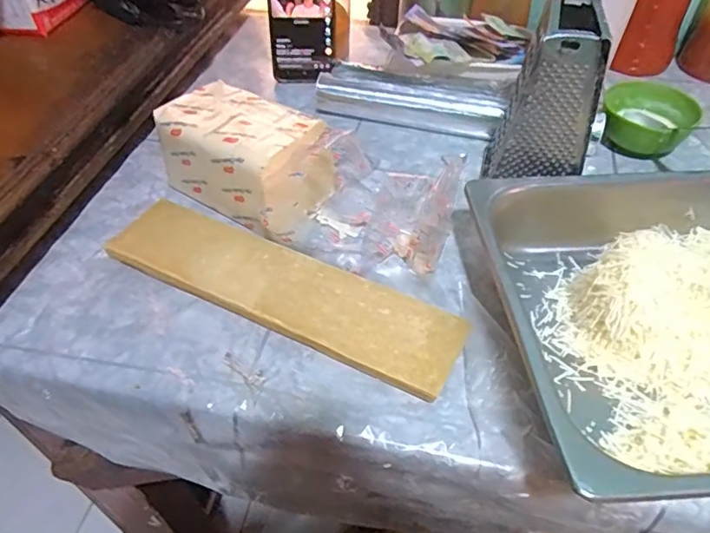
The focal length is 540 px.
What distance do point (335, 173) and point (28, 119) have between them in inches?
10.39

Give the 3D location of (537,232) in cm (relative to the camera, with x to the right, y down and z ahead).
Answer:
(15.5, -2.9, 45.6)

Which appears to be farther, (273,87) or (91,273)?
(273,87)

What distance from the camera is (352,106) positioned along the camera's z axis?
1.926 feet

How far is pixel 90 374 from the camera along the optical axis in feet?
1.248

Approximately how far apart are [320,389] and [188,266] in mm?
149

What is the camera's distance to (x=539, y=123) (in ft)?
1.412

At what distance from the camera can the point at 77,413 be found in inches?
15.47

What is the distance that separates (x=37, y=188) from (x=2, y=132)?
0.066 m

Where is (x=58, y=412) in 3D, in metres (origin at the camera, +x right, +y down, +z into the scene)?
(-0.223, 0.110, 0.404)

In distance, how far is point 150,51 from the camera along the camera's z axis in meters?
0.541

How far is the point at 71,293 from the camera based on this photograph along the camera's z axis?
0.427m

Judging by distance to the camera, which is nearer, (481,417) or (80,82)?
(481,417)

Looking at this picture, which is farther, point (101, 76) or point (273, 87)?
point (273, 87)

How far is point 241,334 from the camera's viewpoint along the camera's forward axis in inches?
15.75

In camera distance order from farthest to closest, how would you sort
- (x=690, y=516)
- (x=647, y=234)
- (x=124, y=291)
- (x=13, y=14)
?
(x=13, y=14), (x=124, y=291), (x=647, y=234), (x=690, y=516)

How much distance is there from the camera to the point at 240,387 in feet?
1.221

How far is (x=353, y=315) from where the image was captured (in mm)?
394

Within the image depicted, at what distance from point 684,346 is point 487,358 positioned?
13.1 centimetres

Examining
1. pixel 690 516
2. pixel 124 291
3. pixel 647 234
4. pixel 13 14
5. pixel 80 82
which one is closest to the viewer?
pixel 690 516

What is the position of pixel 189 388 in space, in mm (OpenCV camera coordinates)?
(-115, 85, 374)

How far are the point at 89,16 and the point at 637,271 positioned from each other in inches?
23.43

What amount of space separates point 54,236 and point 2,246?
5.8 centimetres
